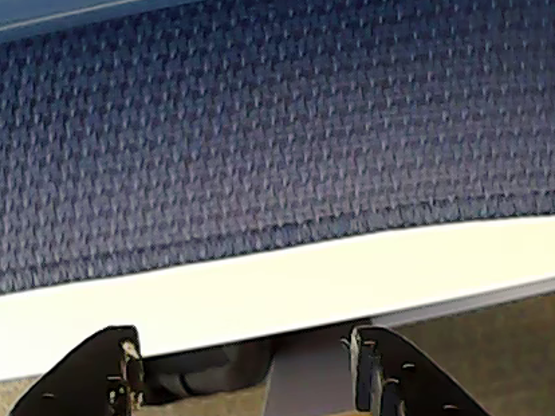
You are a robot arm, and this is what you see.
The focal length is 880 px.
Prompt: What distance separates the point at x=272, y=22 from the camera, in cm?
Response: 33 cm

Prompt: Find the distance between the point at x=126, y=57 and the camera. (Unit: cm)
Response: 33 cm

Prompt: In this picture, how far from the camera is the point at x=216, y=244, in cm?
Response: 34 cm

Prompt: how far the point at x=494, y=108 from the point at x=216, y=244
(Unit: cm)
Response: 12 cm

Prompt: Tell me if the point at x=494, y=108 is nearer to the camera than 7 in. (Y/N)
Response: N

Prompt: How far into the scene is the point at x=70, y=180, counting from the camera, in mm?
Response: 335 mm

